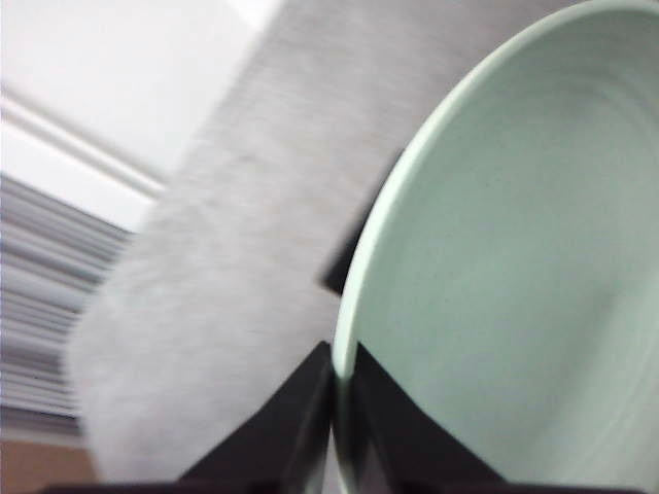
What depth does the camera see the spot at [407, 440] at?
The spot at [407, 440] sits about 8 cm away.
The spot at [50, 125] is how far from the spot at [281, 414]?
~134 cm
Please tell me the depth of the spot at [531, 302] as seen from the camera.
14 cm or so.
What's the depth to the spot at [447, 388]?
It's roughly 13 cm from the lens.
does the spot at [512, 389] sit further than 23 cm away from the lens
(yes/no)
no
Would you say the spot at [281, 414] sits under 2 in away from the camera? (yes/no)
no
